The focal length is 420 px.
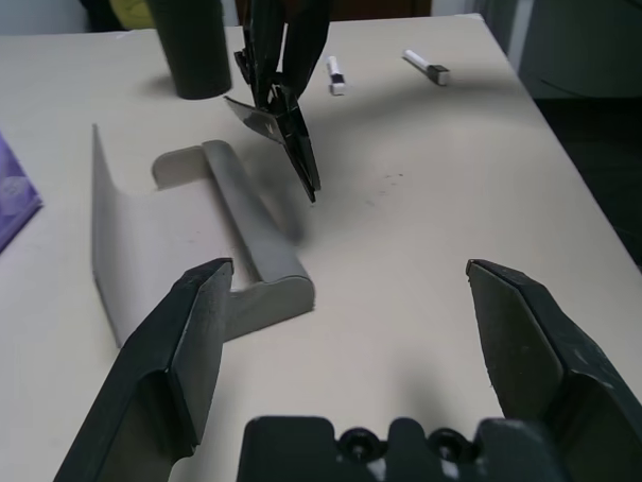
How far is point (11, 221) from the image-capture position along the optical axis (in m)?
0.255

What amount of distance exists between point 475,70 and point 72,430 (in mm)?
469

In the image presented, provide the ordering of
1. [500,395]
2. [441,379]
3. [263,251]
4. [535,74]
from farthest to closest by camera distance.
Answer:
1. [535,74]
2. [263,251]
3. [441,379]
4. [500,395]

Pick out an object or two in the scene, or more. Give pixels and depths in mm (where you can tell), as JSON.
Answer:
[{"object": "grey oblong glasses case", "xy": [193, 241]}, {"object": "black cylindrical cup", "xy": [193, 46], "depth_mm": 410}]

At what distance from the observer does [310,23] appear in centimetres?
20.4

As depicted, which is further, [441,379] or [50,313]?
[50,313]

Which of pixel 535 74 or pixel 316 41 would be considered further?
pixel 535 74

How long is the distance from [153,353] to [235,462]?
88mm

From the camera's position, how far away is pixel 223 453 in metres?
0.148

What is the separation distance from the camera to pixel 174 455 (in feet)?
0.277

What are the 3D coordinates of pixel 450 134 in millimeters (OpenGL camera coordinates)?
(104, 86, -334)

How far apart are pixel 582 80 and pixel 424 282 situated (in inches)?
93.01

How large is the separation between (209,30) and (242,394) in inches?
14.64

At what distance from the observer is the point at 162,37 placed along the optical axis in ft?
1.344

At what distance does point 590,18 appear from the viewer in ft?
6.194

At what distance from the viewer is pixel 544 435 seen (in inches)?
2.30

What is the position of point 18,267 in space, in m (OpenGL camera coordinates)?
(-0.178, -0.015, -0.240)

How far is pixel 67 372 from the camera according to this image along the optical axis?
180mm
